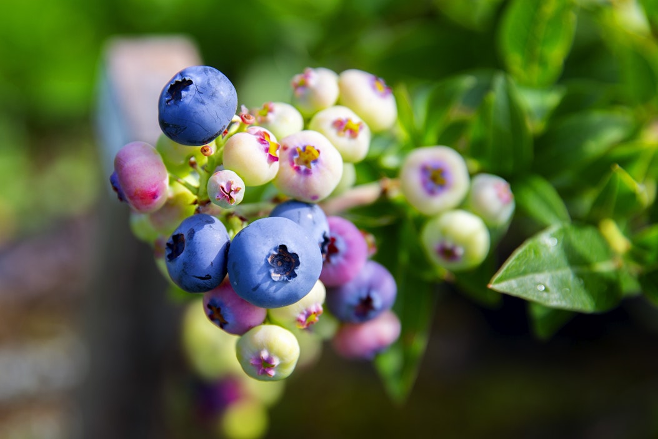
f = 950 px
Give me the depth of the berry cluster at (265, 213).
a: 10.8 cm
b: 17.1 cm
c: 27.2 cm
b: 17.1 cm
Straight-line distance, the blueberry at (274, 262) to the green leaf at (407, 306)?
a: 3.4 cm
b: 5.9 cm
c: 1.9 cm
b: 5.9 cm
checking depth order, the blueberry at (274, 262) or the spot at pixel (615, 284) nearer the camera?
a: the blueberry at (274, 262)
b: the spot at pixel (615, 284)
a: the blueberry at (274, 262)
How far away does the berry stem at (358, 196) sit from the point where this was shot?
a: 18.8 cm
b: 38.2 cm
a: 18.8 cm
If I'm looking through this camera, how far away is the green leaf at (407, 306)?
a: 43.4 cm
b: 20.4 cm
b: 20.4 cm
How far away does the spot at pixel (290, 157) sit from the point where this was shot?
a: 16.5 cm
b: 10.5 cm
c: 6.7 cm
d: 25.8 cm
a: 16.5 cm
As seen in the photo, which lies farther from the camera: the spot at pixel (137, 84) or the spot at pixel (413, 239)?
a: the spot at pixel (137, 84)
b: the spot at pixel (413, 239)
a: the spot at pixel (137, 84)
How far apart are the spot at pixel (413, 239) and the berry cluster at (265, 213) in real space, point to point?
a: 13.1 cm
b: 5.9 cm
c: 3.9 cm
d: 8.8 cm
c: 3.9 cm
